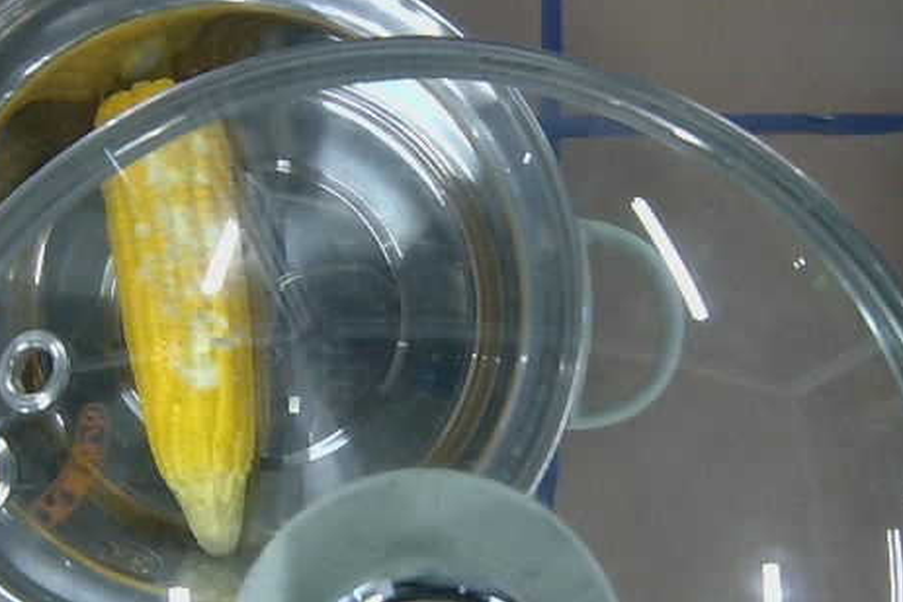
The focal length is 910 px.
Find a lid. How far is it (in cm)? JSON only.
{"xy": [769, 497], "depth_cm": 42.2}
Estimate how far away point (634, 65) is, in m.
0.418
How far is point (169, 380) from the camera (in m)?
0.334
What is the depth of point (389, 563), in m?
0.162
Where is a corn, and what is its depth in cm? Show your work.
Position in the image: (169, 202)
Edges: (129, 351), (251, 335)
Apparent size = √((251 − 129)² + (351 − 335)²) = 123 px
True size ≈ 4.5 cm
Depth = focal length × true size ÷ apparent size = 910 × 4.5 ÷ 123 = 33.3 cm
